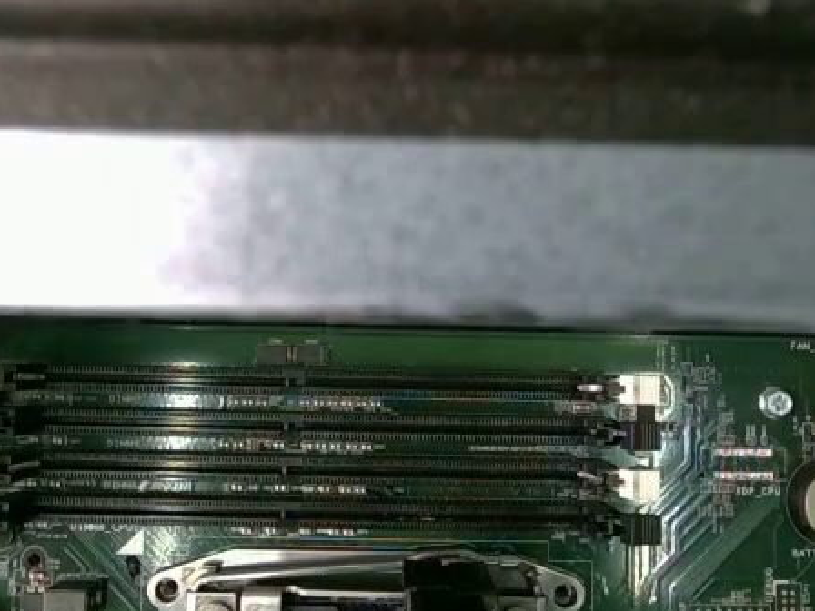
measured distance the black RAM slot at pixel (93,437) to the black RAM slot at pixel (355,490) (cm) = 6.3
